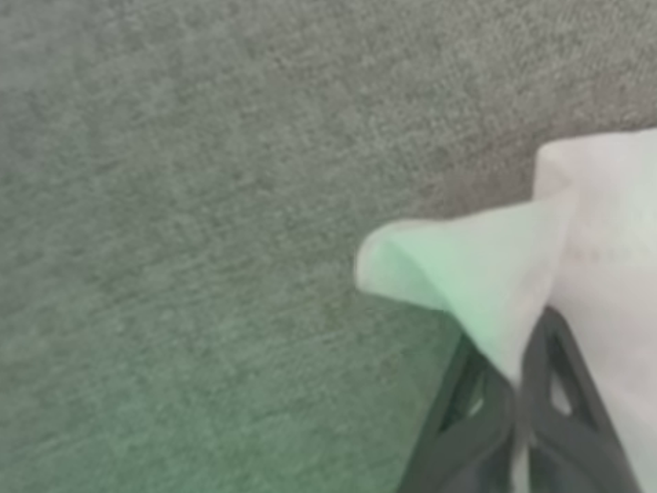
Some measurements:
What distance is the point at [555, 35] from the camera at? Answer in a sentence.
It's roughly 115 millimeters from the lens.
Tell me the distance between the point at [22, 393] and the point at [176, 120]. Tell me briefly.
approx 51 millimeters
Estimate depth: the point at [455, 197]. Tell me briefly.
Close to 117 millimeters.
